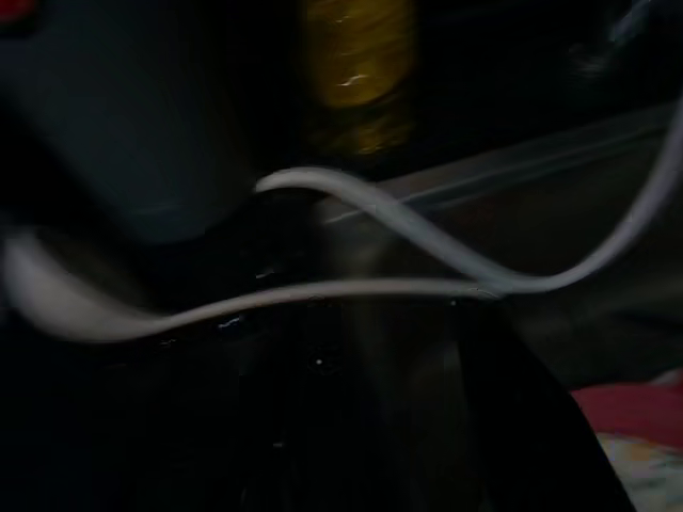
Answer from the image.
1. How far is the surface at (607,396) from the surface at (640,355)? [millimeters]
Looks like 67mm.
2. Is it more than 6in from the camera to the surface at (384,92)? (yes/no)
Yes.
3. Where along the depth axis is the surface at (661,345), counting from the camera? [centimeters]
Its depth is about 38.1cm.
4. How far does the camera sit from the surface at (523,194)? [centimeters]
I'd say 29.8cm.
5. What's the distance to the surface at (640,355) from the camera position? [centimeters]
Depth: 37.9cm.
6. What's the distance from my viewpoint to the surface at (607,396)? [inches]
About 13.5in from the camera.
